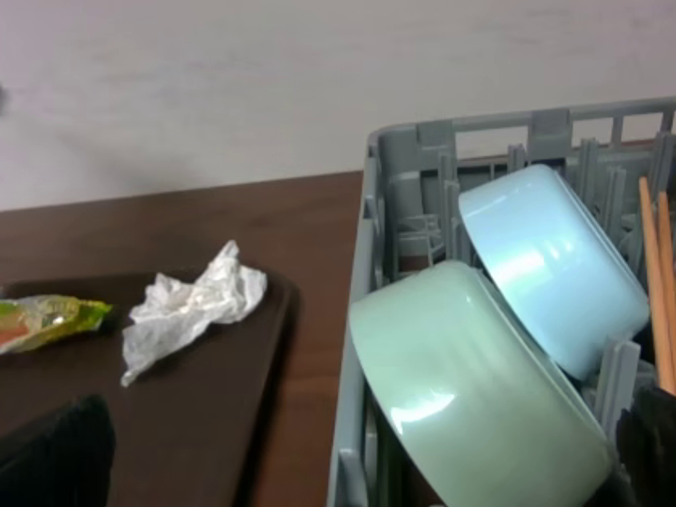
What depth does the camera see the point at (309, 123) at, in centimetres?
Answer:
59.1 cm.
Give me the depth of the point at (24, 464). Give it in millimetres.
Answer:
76 mm.
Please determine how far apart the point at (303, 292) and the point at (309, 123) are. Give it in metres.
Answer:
0.243 m.
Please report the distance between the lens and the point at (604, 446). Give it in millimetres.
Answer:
172 mm.
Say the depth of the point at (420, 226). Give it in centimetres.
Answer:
45.4 cm.
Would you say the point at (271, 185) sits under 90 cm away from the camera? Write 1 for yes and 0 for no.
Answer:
1
